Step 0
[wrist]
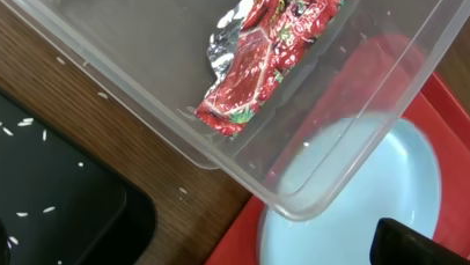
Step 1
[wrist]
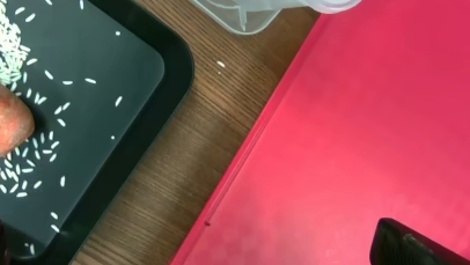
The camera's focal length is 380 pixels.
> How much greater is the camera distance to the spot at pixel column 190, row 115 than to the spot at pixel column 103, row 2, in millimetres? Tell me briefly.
Looks like 45 millimetres.
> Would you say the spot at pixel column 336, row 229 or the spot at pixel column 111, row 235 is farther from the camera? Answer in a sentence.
I'd go with the spot at pixel column 336, row 229.
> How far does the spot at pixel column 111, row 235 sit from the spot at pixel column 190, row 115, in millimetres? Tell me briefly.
Close to 100 millimetres.
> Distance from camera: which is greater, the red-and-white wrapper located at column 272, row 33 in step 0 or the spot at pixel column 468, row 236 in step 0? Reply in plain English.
Looks like the spot at pixel column 468, row 236 in step 0.
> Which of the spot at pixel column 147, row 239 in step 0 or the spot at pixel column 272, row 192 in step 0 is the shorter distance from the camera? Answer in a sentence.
The spot at pixel column 272, row 192 in step 0 is the nearer one.
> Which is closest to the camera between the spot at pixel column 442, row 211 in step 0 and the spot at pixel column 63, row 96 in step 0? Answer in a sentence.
The nearer one is the spot at pixel column 63, row 96 in step 0.
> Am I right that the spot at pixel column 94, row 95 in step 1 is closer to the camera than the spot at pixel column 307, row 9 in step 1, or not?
Yes
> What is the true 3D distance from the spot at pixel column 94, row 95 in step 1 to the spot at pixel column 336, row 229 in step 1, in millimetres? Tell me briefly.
Straight line: 218 millimetres.
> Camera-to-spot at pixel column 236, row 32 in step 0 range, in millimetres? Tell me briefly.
238 millimetres or so.
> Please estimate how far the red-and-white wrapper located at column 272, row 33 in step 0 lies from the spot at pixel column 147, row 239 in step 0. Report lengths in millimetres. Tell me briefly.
roughly 149 millimetres
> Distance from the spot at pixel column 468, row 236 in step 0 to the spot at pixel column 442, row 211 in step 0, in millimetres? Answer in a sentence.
It comes to 56 millimetres.
